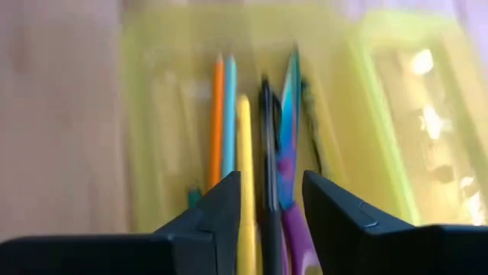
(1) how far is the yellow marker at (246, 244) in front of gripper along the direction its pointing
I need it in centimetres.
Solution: 1.0cm
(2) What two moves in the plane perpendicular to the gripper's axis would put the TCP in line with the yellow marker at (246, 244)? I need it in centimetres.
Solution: 1.2cm left, 4.6cm down
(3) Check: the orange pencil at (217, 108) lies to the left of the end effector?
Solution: yes
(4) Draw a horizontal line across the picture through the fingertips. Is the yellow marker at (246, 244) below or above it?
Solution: below
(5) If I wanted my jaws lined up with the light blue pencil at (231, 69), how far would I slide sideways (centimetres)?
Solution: 2.2cm left
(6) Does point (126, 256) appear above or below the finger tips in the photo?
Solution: below
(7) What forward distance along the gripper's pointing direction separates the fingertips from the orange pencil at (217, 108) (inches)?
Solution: 2.3in
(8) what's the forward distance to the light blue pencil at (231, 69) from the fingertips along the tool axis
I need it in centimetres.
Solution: 7.3cm
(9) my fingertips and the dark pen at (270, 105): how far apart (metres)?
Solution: 0.069m
